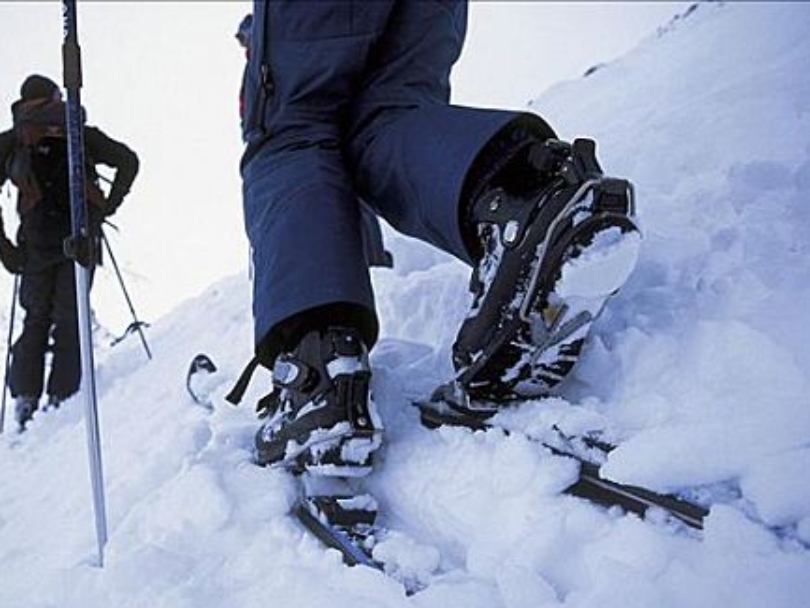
<question>Tell me the distance from the camera to the dark pants at (47, 324).</question>
<answer>That's 3.54m.</answer>
